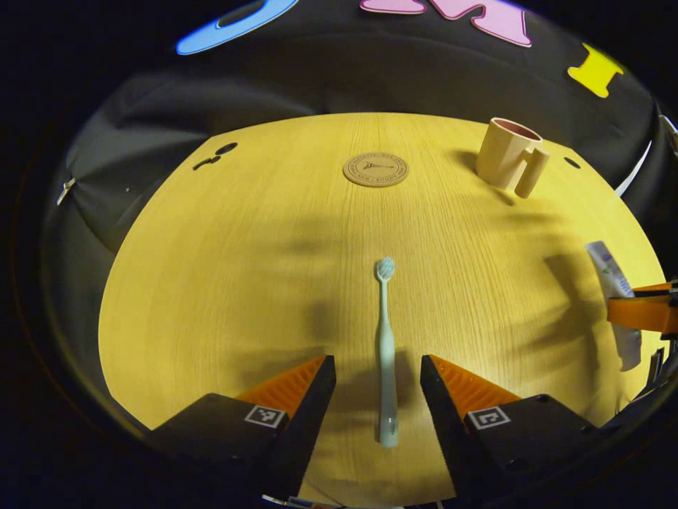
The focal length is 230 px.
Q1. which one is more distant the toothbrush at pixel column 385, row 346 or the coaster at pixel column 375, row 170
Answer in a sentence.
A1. For the toothbrush at pixel column 385, row 346 versus the coaster at pixel column 375, row 170, the deeper object is the coaster.

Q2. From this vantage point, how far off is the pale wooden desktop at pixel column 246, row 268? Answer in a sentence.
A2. The pale wooden desktop at pixel column 246, row 268 appears at a camera distance of 0.218 metres.

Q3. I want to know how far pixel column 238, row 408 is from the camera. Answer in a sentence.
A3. In camera coordinates, pixel column 238, row 408 has a depth of 0.070 metres.

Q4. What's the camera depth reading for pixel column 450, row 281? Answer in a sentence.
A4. The camera depth at pixel column 450, row 281 is 0.181 metres.

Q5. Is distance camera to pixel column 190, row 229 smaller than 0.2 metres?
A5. no

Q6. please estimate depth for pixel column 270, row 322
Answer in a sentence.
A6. From the look of it, pixel column 270, row 322 is 0.180 metres from the camera.

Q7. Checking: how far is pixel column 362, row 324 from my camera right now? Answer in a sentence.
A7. The range from the camera to pixel column 362, row 324 is 0.170 metres.

